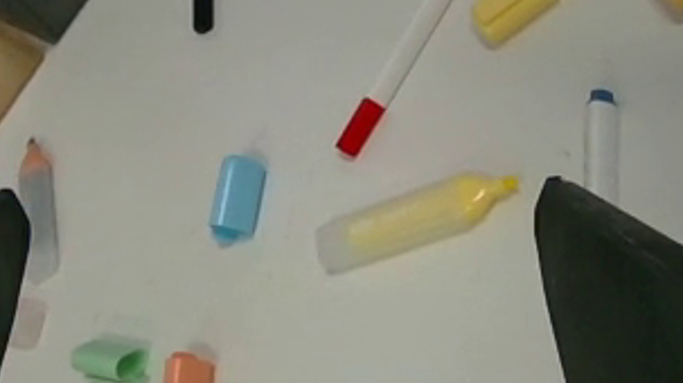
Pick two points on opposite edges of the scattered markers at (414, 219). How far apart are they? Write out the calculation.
True size ≈ 10.4 cm
Opposite edges: (319, 254), (519, 182)
Size in the image = √((519 - 319)² + (254 - 182)²) = 213 px
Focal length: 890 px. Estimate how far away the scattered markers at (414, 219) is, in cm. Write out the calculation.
Distance = focal length · true size / size in the image = 890 · 10.4 / 213 = 43.5 cm
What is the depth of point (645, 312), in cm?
10.1
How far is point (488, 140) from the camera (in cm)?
41.2
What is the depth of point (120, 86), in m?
0.585
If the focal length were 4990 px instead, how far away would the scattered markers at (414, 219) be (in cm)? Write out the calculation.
Distance = focal length · true size / size in the image = 4990 · 10.4 / 213 = 243.6 cm
